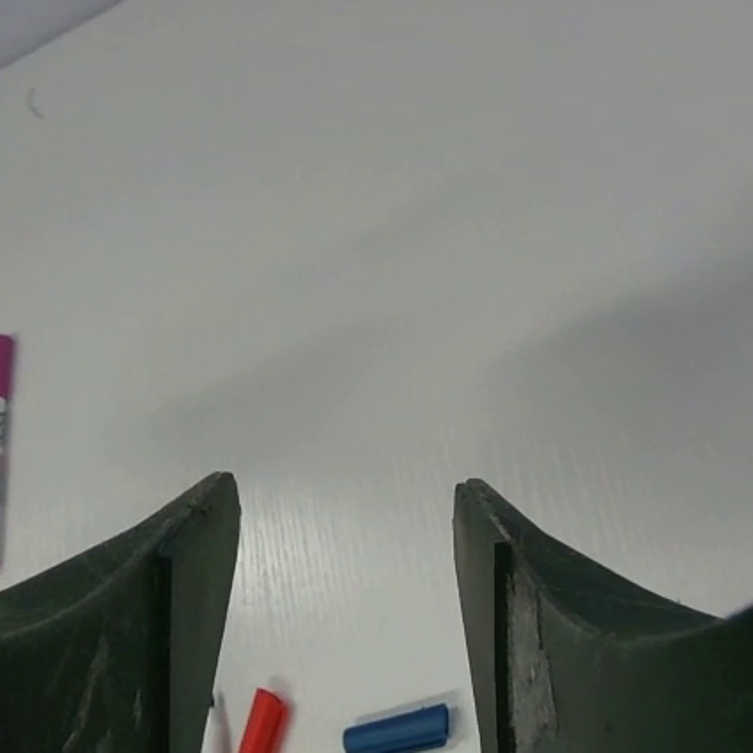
**If the red cap at 266,721 is going to bump into the blue cap at 420,730 by moving sideways, it has to move which way in the picture, right or left?**
right

**Approaching the red cap at 266,721 to sweep it over to the blue cap at 420,730: come at it from the left or right, in camera terms?**
left

